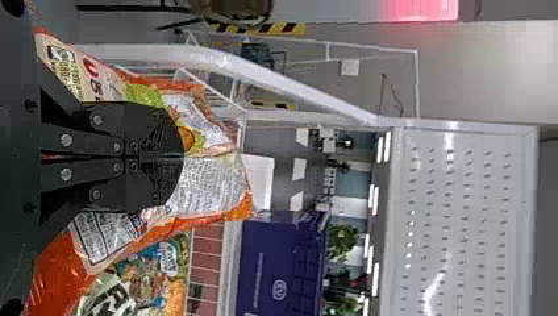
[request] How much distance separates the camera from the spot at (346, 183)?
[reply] I'd say 10.87 meters.
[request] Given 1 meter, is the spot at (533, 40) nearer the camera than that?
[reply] nope
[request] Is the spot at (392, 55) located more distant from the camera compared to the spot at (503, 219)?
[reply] yep
